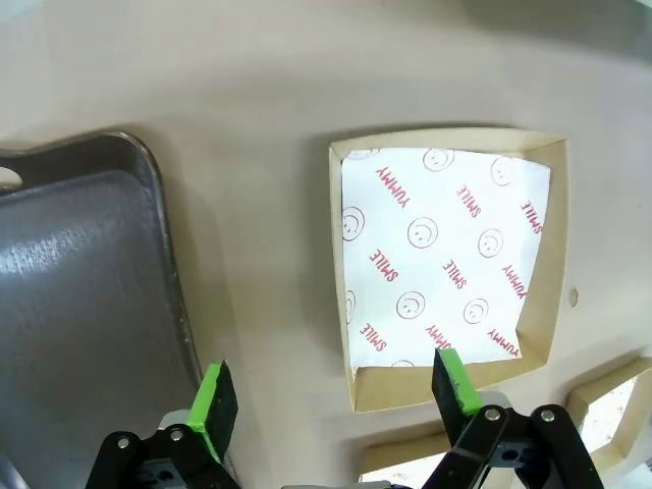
(1) How far back from the lens is point (577, 238) in inches?
Solution: 8.3
(2) Now determine: the empty paper-lined box at (448, 245) or point (120, 147), which is farther from the camera?
Solution: empty paper-lined box at (448, 245)
(3) Tell me the distance between point (322, 188) and point (120, 147). Measure in inches.
Solution: 4.1
(4) I want to know how far point (31, 390) is from the camera. Measure in inches.
Solution: 7.8
(5) What's the camera's distance to point (322, 188) in inches?
Solution: 7.4
(6) Please determine whether point (441, 234) is closer to the camera than point (452, 409). Answer yes or no.
Solution: no
(7) What's the depth to point (617, 170) in inches?
Solution: 8.0
